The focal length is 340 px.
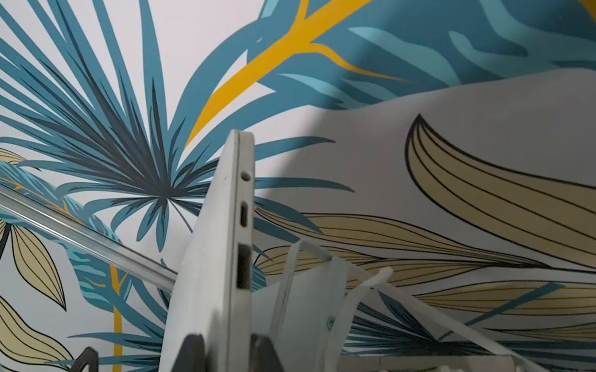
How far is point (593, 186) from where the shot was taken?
0.247 metres

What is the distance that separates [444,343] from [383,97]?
0.407 metres

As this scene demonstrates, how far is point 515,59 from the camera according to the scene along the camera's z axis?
0.192 metres

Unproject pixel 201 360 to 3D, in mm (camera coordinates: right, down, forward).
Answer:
(-24, 40, 85)

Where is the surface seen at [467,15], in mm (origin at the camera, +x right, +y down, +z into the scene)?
(78, -77, 179)

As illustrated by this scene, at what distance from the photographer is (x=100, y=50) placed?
0.794ft

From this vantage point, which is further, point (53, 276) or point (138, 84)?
point (53, 276)

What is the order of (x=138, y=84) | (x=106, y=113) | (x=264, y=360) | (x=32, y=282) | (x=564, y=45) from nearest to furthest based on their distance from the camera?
1. (x=264, y=360)
2. (x=564, y=45)
3. (x=138, y=84)
4. (x=106, y=113)
5. (x=32, y=282)

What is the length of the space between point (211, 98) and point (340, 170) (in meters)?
0.118

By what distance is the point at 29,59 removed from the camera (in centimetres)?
26.8

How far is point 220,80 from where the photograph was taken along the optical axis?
24.2cm

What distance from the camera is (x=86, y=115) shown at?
31.6cm

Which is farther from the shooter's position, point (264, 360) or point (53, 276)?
point (53, 276)

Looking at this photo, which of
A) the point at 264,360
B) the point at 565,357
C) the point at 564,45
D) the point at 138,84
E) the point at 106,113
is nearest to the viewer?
the point at 264,360

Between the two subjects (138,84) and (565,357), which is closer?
(138,84)

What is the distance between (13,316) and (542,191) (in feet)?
2.356

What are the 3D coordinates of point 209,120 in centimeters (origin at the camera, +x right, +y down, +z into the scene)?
(-7.6, -5.3, 27.9)

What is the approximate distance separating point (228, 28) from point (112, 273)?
0.582 m

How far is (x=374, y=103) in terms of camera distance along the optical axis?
230 mm

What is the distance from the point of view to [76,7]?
0.215 meters

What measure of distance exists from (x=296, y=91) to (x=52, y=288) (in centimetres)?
59.8

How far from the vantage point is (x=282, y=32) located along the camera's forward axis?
0.665 ft

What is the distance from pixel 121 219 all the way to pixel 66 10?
368 mm
